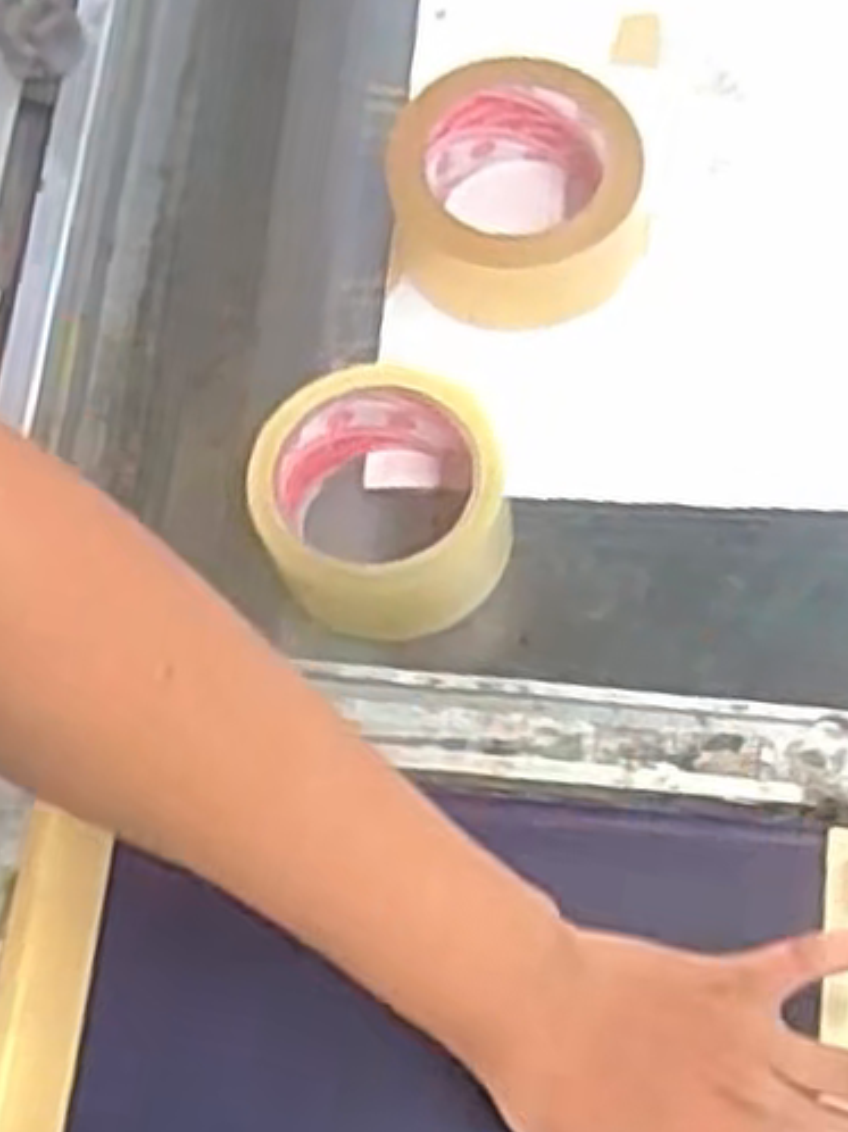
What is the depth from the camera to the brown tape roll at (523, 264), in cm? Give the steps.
Edge pixels: (516, 56), (516, 330)
Physical span across the view ~ 12.0 cm
Apparent span = 330 - 56 = 274 px
Focal length ~ 1580 px
Depth = focal length * physical span / apparent span = 1580 * 12.0 / 274 = 69.2 cm
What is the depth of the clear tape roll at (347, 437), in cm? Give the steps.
Edge pixels: (378, 363), (378, 641)
Physical span across the view ~ 11.3 cm
Apparent span = 641 - 363 = 278 px
Depth = focal length * physical span / apparent span = 1580 * 11.3 / 278 = 64.2 cm
